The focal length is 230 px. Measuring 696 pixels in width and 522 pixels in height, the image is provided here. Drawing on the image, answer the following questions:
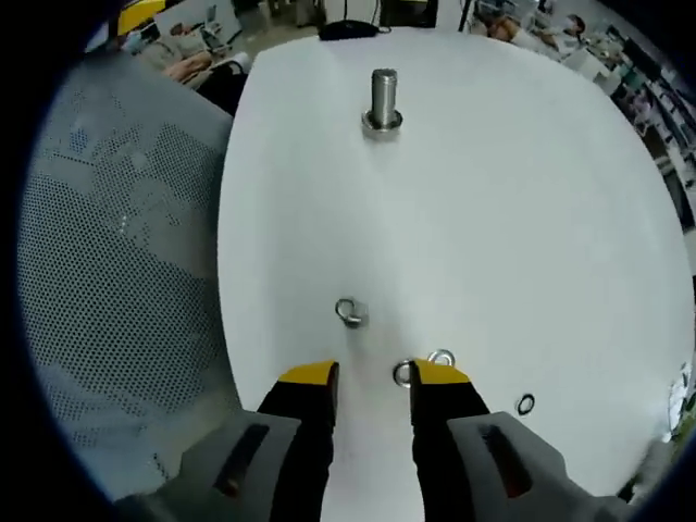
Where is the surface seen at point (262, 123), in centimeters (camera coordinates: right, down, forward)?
(-11.9, -16.2, 21.6)

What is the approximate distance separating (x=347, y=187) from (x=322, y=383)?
0.148 m

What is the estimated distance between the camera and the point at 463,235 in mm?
168

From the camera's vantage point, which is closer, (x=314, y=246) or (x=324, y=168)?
(x=314, y=246)

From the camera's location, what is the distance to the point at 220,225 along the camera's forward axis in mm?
179

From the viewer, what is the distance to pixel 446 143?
0.640 feet

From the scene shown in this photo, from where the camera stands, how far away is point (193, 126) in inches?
7.09

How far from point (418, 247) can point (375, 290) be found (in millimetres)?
45

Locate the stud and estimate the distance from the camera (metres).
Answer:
[382,100], 0.155 metres

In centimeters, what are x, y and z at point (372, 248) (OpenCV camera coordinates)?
(0.6, -0.9, 16.7)

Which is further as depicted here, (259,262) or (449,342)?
(259,262)

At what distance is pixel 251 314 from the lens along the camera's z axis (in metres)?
0.156

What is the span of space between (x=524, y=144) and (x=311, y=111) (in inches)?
9.96

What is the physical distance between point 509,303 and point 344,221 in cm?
14.5

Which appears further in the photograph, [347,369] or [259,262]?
[259,262]

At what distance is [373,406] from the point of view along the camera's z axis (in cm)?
13.6

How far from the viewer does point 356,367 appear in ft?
0.474

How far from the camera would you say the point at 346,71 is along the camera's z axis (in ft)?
0.797
